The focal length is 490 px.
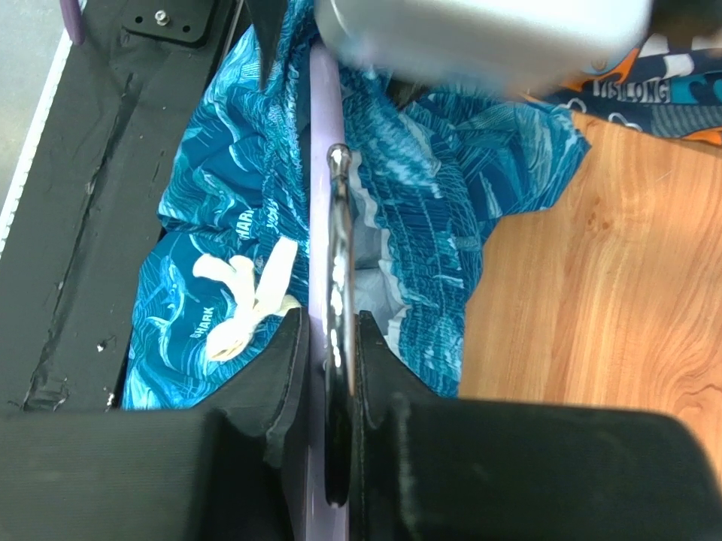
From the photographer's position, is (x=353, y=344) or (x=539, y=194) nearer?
(x=353, y=344)

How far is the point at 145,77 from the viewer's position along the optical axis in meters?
0.372

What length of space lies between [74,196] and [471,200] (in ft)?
0.972

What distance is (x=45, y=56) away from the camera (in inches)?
14.64

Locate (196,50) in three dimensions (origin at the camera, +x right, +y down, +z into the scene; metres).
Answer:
(-0.132, -0.176, 0.377)

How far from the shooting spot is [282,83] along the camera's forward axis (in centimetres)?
18.2

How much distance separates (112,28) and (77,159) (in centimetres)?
11.2

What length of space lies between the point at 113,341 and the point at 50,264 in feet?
0.255

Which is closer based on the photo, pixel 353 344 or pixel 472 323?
pixel 353 344

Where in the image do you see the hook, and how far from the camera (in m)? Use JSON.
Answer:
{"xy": [338, 248], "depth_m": 0.130}

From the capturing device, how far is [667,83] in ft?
1.234

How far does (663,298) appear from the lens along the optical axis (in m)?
0.357

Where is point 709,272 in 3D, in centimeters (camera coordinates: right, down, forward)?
(24.6, 0.1, 36.0)

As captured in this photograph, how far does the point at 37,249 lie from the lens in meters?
0.350

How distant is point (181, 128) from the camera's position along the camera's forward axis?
36.9 cm

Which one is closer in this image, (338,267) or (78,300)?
(338,267)

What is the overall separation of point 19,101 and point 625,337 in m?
0.495

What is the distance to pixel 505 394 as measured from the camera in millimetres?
347

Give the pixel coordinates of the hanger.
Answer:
(320,170)
